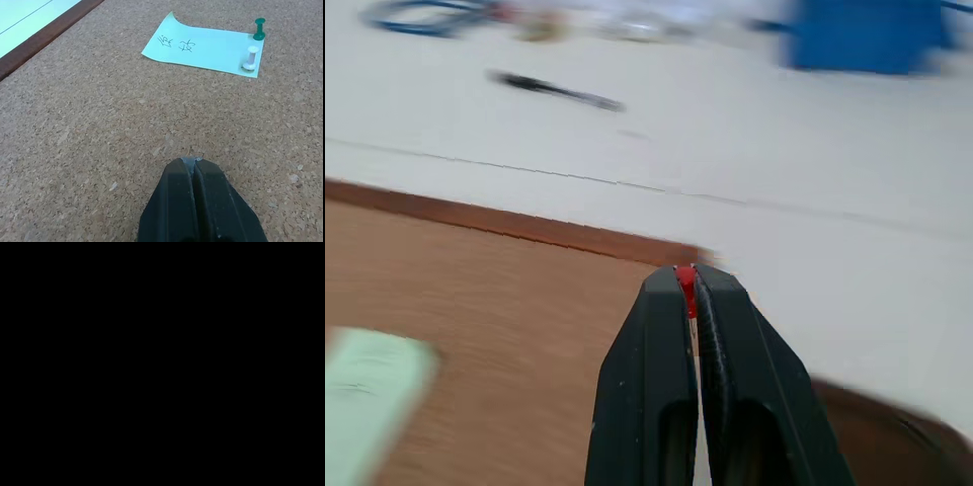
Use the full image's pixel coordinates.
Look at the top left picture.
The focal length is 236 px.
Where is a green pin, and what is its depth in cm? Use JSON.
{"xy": [259, 29], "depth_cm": 16.2}
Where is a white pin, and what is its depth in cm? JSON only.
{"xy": [251, 58], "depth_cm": 14.0}
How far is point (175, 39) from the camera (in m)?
0.17
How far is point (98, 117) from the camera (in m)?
0.13
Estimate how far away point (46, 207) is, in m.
0.10
